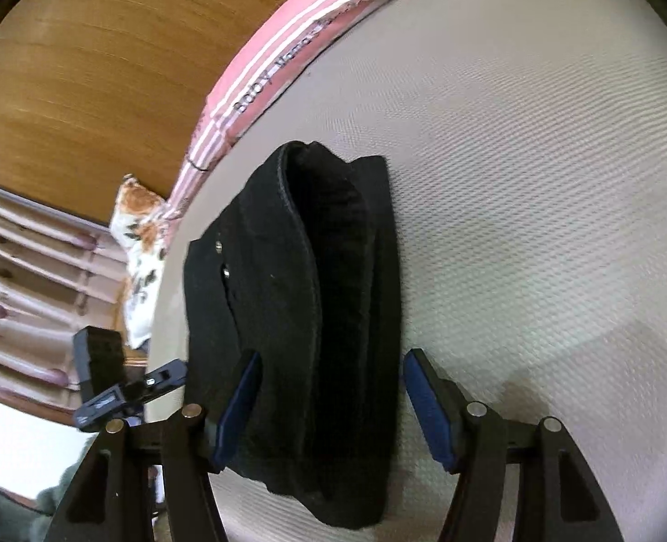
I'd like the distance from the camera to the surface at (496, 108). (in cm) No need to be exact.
11 centimetres
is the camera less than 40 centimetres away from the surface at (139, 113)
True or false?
False
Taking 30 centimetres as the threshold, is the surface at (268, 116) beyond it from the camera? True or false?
True
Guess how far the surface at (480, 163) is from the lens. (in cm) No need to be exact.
11 centimetres
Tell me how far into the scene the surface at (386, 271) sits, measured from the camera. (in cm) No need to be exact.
13 centimetres
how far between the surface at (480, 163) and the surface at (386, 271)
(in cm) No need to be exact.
7 centimetres
